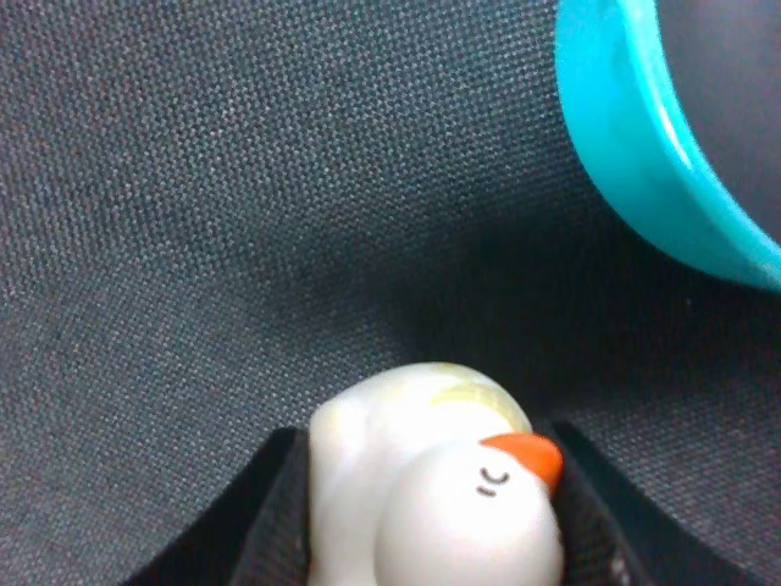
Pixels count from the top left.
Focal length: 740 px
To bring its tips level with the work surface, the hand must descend 0.05 meters.
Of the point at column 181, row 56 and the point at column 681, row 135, the point at column 181, row 56 is lower.
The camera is 0.17 meters above the work surface.
